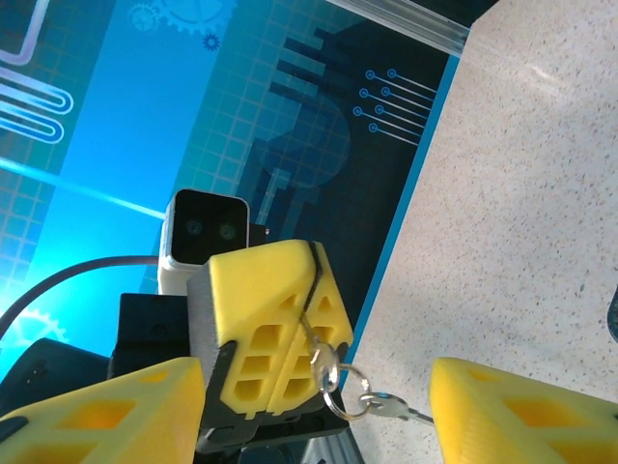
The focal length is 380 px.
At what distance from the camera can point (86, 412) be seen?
7.1 centimetres

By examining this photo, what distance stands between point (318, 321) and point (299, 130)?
2.067 ft

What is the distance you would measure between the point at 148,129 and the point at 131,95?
0.065m

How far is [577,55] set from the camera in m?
0.364

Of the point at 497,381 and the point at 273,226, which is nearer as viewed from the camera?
the point at 497,381

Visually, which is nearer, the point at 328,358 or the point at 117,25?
the point at 328,358

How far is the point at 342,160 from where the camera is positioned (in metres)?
0.725

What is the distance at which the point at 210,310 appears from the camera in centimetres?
12.1

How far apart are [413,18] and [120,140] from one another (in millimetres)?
580

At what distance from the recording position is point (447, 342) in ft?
1.363

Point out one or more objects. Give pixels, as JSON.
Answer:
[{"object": "small silver key", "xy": [389, 406]}, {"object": "key ring", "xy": [353, 388]}]

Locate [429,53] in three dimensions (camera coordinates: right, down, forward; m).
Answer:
(0.231, -0.354, 0.729)

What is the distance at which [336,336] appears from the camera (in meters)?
0.132

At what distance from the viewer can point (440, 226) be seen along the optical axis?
522 mm

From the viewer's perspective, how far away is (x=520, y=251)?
0.350 metres

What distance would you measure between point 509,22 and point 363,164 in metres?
0.316

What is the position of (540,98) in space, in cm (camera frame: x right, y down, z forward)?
(24.5, -14.7, 39.9)
